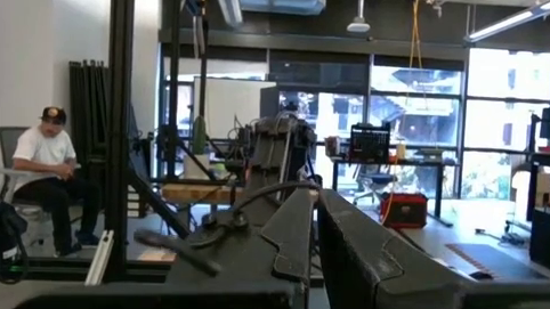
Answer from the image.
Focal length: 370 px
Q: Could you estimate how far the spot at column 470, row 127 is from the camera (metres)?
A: 4.966 m
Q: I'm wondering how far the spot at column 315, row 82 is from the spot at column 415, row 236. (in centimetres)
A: 237.6 cm
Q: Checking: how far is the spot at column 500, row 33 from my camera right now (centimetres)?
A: 491.8 cm
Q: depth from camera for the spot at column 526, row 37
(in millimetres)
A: 4903 mm
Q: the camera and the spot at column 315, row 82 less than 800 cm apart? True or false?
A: True
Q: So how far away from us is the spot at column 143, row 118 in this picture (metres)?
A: 4.614 m
